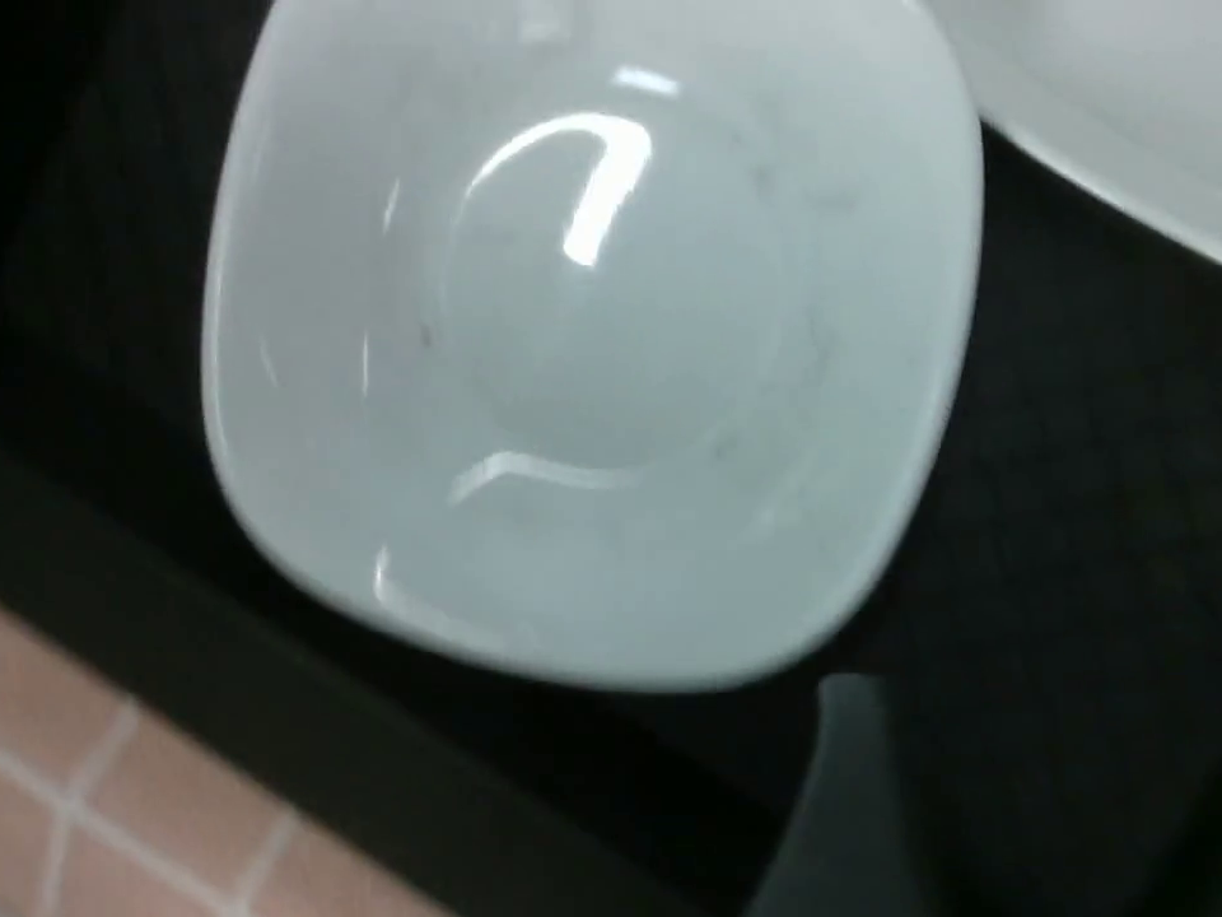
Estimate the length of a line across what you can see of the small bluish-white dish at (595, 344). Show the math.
Real size ≈ 12.6 cm
Edges: (201, 346), (964, 346)
Size in pixels = 964 - 201 = 763 px
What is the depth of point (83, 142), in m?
0.227
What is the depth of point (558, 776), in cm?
20.4
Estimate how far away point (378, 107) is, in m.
0.203
